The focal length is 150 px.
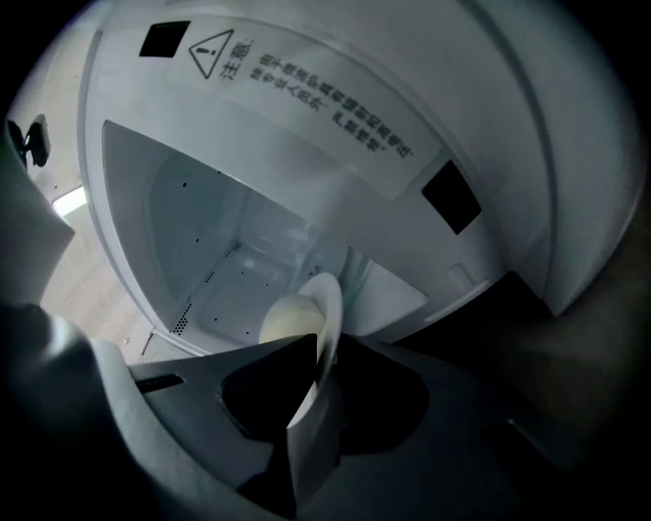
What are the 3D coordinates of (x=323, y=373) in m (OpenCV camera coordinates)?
(-0.001, 0.062, 0.074)

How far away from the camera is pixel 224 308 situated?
0.839ft

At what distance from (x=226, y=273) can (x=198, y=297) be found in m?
0.08

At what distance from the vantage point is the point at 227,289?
28.2cm

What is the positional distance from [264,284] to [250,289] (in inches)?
1.39

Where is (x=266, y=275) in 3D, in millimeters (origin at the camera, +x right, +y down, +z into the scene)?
(-144, 36, 362)

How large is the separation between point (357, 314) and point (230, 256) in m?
0.33

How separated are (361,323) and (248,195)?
31.4cm

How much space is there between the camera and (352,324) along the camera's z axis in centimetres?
11.3

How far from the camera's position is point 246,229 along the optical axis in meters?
0.35

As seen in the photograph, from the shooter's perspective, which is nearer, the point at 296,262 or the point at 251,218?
the point at 251,218

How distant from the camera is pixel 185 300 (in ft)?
0.67

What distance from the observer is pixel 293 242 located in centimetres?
38.0

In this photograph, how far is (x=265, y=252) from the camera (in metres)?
0.39

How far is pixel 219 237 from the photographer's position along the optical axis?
0.891ft

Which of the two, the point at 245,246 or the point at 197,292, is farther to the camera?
the point at 245,246

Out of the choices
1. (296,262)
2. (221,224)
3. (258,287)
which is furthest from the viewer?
(296,262)

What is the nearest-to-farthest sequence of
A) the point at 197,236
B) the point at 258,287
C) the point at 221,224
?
the point at 197,236 < the point at 221,224 < the point at 258,287

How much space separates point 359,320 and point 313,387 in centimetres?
5.5

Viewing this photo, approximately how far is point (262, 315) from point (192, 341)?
0.14 metres

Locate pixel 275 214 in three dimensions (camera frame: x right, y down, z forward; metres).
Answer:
(-0.114, -0.105, 0.333)

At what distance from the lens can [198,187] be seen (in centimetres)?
15.6

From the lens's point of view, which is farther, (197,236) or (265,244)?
(265,244)
